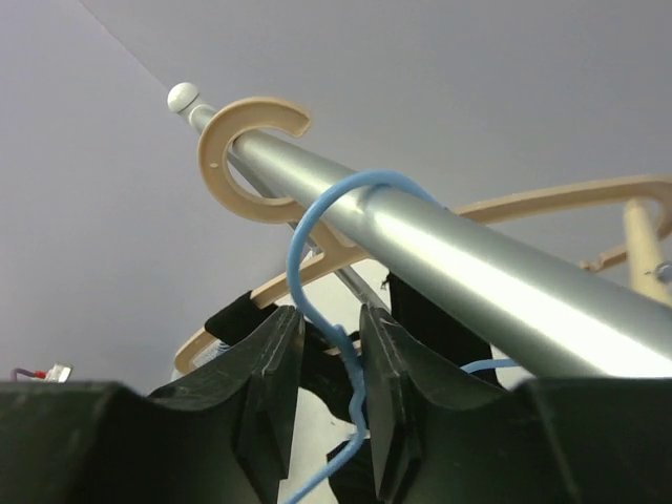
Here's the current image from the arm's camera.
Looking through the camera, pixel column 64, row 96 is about 79 cm away.
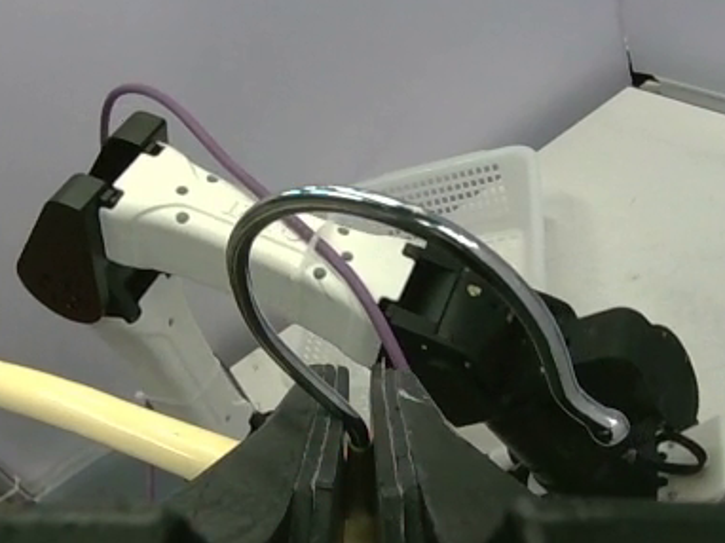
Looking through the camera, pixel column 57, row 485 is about 92 cm away.
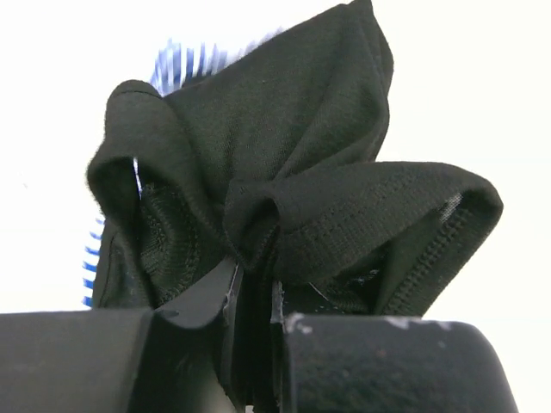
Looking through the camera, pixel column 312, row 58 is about 16 cm away.
